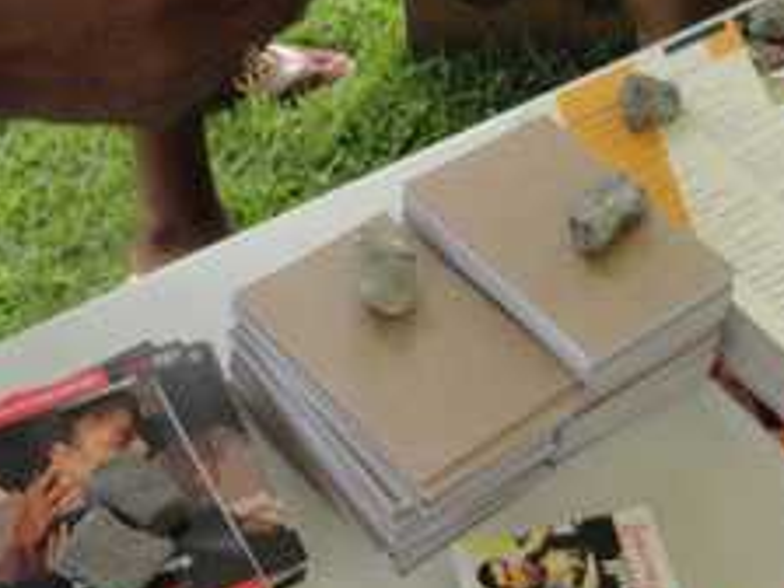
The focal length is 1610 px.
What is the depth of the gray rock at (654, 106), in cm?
106.0
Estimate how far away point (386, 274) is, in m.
0.90
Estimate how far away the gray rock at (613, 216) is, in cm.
91.4
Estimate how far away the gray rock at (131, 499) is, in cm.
83.8
